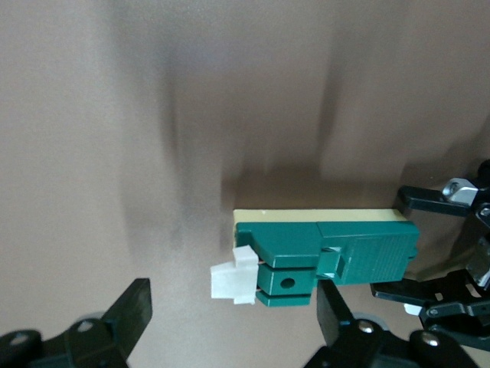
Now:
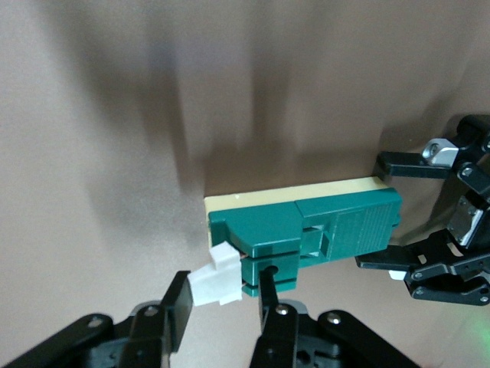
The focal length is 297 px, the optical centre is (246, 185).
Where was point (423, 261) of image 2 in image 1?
[440, 299]
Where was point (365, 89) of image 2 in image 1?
[390, 126]
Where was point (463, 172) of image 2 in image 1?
[482, 212]
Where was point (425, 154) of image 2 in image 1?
[445, 192]
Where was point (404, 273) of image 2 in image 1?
[419, 308]
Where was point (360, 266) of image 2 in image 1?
[375, 295]
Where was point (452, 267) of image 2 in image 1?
[469, 307]
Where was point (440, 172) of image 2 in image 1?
[459, 209]
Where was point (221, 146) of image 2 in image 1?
[254, 164]
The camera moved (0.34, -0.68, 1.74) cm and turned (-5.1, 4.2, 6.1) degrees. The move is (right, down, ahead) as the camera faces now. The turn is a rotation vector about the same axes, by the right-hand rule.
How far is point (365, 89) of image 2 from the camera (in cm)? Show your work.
Same point in image 1: (390, 126)
Lens distortion: small
With the camera's turn undone = (390, 126) rotated by (5.1, -4.2, -6.1) degrees = (359, 86)
Disparity in x = 359 - 365 = -6 px, too small to triangulate
Depth ≈ 16.8 cm
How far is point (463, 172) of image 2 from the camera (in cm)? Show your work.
Same point in image 1: (482, 212)
Lens distortion: small
With the camera's turn undone = (482, 212) rotated by (5.1, -4.2, -6.1) degrees = (448, 162)
Disparity in x = 448 - 463 = -15 px
Pixels from centre = 448 - 246 = 202 px
Depth = (focal length * move right - pixels from centre * move ahead) / disparity = (297 * 0.34 - 202 * 1.74) / (-15) = (100.98 - 351.48) / (-15) = -250.5 / (-15) = 16.7 cm
